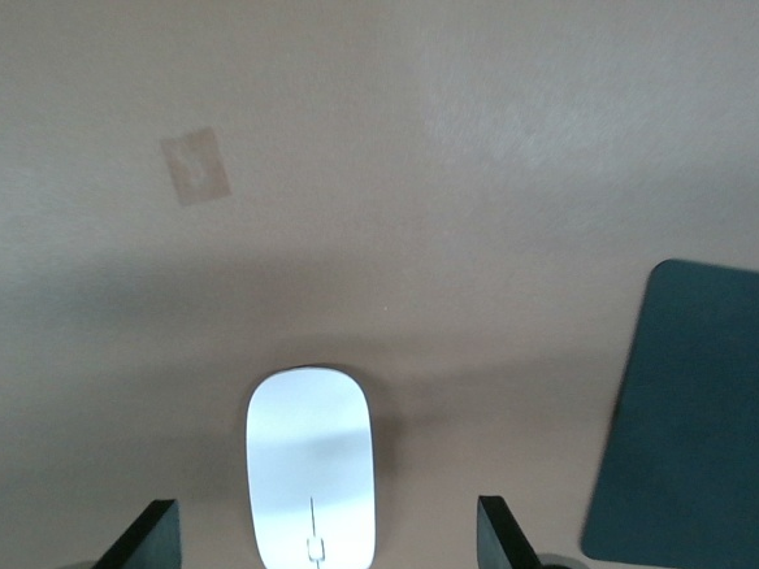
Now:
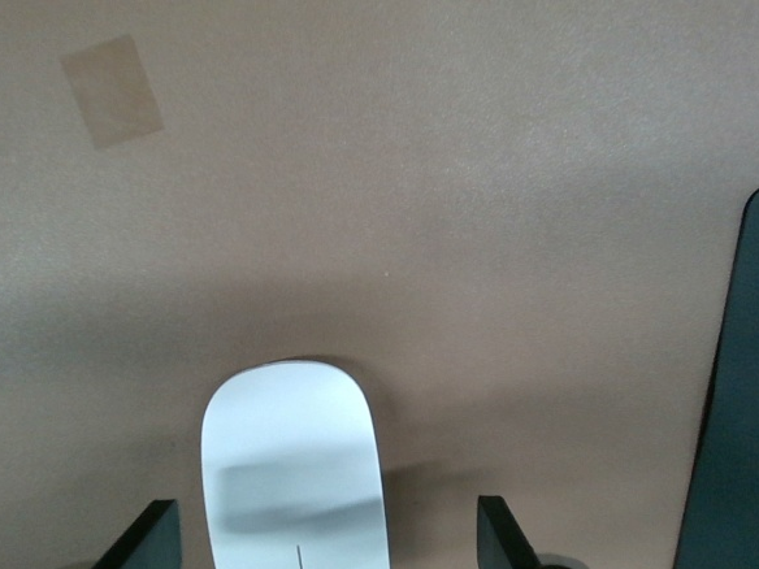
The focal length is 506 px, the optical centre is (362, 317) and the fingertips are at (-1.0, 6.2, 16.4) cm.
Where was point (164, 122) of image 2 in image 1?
[232, 190]
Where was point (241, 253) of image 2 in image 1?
[280, 287]
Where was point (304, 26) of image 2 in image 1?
[338, 130]
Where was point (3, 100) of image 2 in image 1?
[115, 165]
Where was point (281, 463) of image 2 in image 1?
[301, 443]
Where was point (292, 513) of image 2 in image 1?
[308, 474]
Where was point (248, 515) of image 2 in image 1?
[276, 475]
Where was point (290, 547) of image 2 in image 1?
[305, 498]
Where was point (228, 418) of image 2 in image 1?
[264, 411]
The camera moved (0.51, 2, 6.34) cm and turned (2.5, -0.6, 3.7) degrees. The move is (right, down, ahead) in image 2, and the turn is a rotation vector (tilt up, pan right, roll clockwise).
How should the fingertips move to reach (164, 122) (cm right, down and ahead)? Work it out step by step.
Match in image 1: (232, 190)
Lens distortion: small
Corrected for the turn = (232, 190) rotated by (-2.5, 0.6, -3.7) degrees = (232, 222)
Shift in y = 222 - 122 = 100 px
Pixels from centre = 222 - 317 = -95 px
Depth = (focal length · move down - pixels from centre · move ahead) / shift = (506 · 2 - (-95) · 6.34) / 100 = (1012 - (-602.3)) / 100 = 1614.3 / 100 = 16.1 cm
Right of the camera = (x - centre x) · depth / focal length = (164 - 362) · 16.1 / 506 = -6.3 cm
Down from the camera = (y - centre y) · depth / focal length = (122 - 317) · 16.1 / 506 = -6.2 cm
Offset = (right, down, depth) - fingertips = (-6.3, -6.2, 16.1) - (-1.0, 6.2, 16.4) = (-5.3, -12.4, -0.3) cm
Would closing now pinch that exact spot? no
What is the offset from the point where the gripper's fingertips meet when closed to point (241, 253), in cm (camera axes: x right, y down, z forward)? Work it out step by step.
Match in image 1: (280, 287)
Lens distortion: small
Corrected for the turn = (280, 287) rotated by (-2.5, 0.6, -3.7) degrees = (284, 314)
Shift in y = 314 - 253 = 61 px
Pixels from centre = 314 - 317 = -3 px
Depth = (focal length · move down - pixels from centre · move ahead) / shift = (506 · 2 - (-3) · 6.34) / 61 = (1012 - (-19.02)) / 61 = 1031.02 / 61 = 16.9 cm
Right of the camera = (x - centre x) · depth / focal length = (241 - 362) · 16.9 / 506 = -4.0 cm
Down from the camera = (y - centre y) · depth / focal length = (253 - 317) · 16.9 / 506 = -2.1 cm
Offset = (right, down, depth) - fingertips = (-4.0, -2.1, 16.9) - (-1.0, 6.2, 16.4) = (-3.0, -8.3, 0.5) cm
Would closing now pinch that exact spot? no
